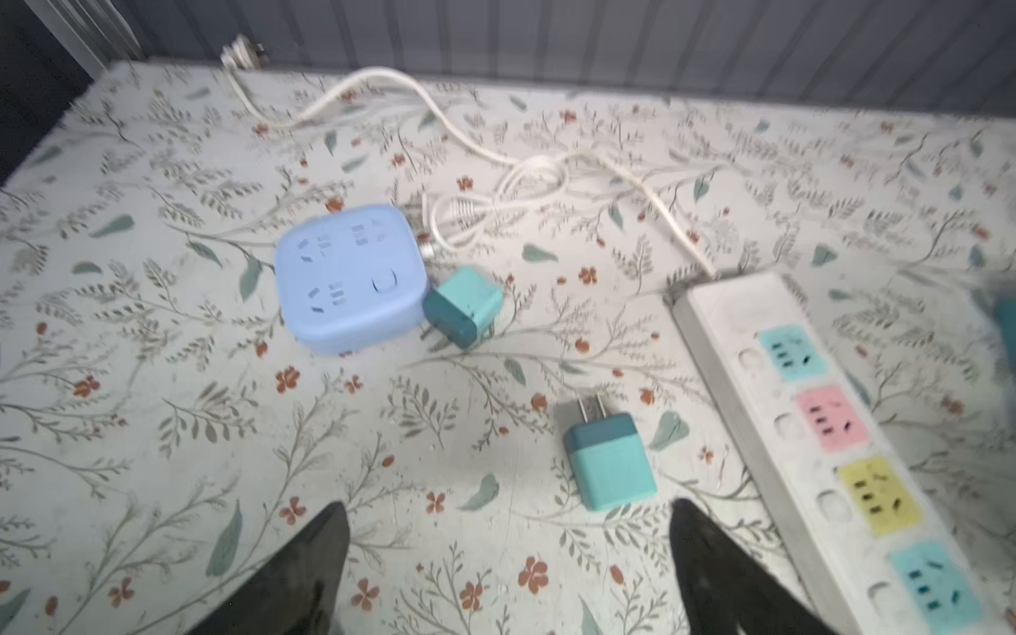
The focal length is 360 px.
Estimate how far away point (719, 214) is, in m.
0.336
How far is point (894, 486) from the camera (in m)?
0.205
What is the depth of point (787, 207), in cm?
34.4
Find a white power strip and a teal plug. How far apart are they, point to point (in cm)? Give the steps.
White power strip: at (880, 561), depth ≈ 18.8 cm
Teal plug: at (605, 448), depth ≈ 21.2 cm
Difference in the image plane ≈ 14.7 cm
Depth difference = 21.2 − 18.8 = 2.4 cm
Distance = √(difference in the image plane² + depth difference²) = √(14.7² + 2.4²) = 14.9 cm
